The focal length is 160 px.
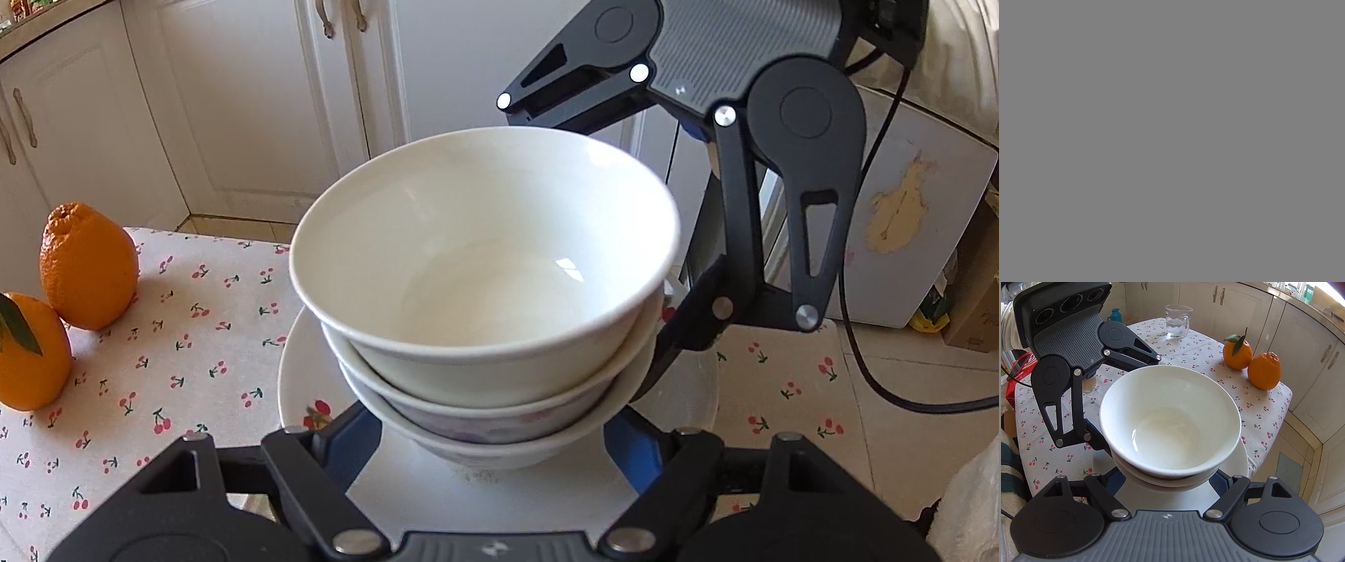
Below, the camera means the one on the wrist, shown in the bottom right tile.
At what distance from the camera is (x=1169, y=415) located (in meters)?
0.147

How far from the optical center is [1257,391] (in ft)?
1.052

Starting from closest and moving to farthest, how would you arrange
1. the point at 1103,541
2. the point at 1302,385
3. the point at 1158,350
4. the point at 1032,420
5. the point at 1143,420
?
the point at 1103,541, the point at 1143,420, the point at 1032,420, the point at 1158,350, the point at 1302,385

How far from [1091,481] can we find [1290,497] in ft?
0.363

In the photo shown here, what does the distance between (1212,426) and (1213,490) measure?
0.317 ft

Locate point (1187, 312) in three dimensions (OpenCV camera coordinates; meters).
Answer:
(0.055, -0.322, 0.351)

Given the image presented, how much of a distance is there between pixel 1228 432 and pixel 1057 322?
18.9cm

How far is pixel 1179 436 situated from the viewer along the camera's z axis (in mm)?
139

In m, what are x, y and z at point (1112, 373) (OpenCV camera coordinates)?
(-0.120, -0.122, 0.320)

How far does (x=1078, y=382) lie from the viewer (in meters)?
0.129

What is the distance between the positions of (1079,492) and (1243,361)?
0.386 m

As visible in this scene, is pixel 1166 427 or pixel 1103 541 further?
pixel 1166 427

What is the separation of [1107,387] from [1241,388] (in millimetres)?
287

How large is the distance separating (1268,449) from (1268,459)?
73.4cm

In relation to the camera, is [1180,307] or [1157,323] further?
[1157,323]

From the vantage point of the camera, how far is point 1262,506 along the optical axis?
0.055 m

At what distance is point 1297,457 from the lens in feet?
2.712

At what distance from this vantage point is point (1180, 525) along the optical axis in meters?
0.050

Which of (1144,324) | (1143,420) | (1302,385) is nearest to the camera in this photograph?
(1143,420)

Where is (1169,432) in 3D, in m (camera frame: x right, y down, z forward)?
(0.002, 0.003, 0.140)

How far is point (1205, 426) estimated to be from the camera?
135 millimetres

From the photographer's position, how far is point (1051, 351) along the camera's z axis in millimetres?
112

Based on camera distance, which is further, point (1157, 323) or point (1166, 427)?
point (1157, 323)
